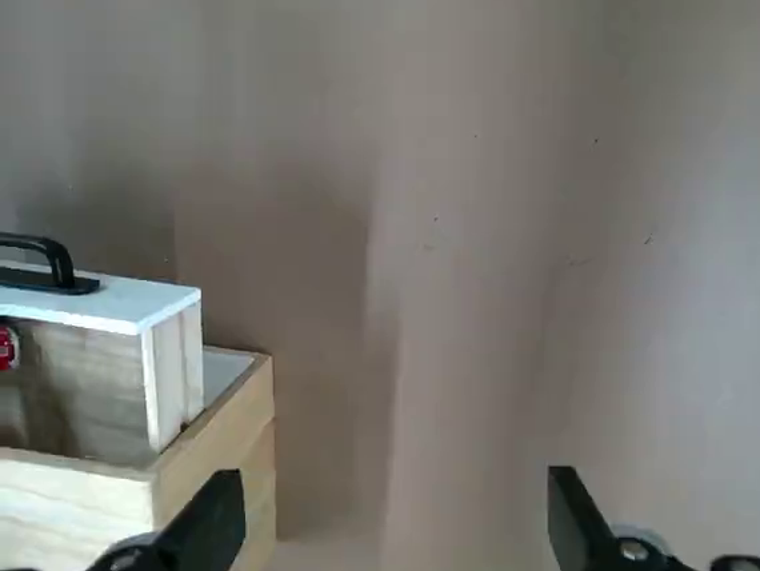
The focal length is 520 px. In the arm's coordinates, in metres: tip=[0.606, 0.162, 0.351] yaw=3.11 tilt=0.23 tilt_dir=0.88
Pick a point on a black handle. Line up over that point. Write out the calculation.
Black handle: pixel (60, 280)
Spot straight below the gripper: (472, 238)
Error right in the image ≈ -0.290 m
Error up in the image ≈ -0.003 m
Image right, in the arm's axes = (cos(yaw), sin(yaw)) = (cos(3.11), sin(3.11)) = (-1.000, 0.032)
Image up, in the arm's axes = (-sin(yaw), cos(yaw)) = (-0.032, -1.000)
Move = error right × image right + error up × image up = -0.290 × (-1.000, 0.032) + (-0.003) × (-0.032, -1.000) = (0.290, -0.006) m
New position = tip + move = (0.606, 0.162) + (0.290, -0.006) = (0.896, 0.156) m
Distance to move = √(0.290² + (-0.006)²) = 0.290 m
Lined up before moving (within 0.02 m)? 0.290 ≥ 0.02, so no
